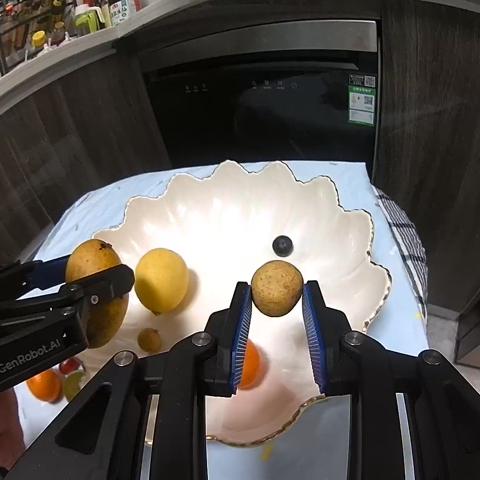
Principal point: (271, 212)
Query: Compute the position of the lemon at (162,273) relative to the camera in centimetres. Axis convention: x forward, y right, z down.
Result: 20.6, -9.8, 4.6
Query: Using the camera axes x forward, y right, z down, what are the x, y, z coordinates of the blueberry in centimetres?
Result: 25.9, 0.7, 2.6
